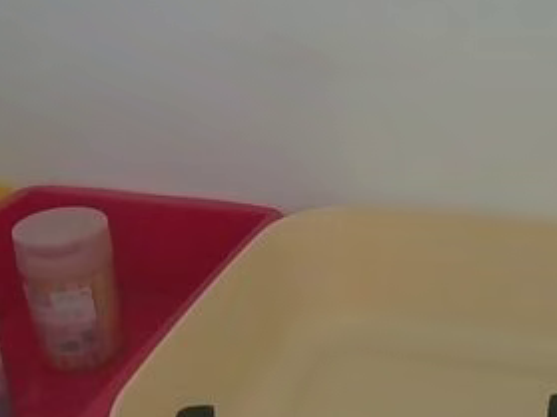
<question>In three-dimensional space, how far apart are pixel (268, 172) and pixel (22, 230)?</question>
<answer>roughly 14.3 cm</answer>
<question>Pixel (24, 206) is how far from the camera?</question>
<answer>Approximately 51.4 cm.</answer>
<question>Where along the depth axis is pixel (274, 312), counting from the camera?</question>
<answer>43.2 cm from the camera.</answer>
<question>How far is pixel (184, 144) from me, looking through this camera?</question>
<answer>I'd estimate 49.5 cm.</answer>
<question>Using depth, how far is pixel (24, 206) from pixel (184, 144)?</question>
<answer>I'd say 11.1 cm.</answer>
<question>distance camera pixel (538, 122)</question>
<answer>41.0 cm from the camera.</answer>
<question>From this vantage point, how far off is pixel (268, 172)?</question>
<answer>Somewhere near 48.1 cm.</answer>
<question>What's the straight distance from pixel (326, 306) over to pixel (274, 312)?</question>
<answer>It comes to 4.1 cm.</answer>
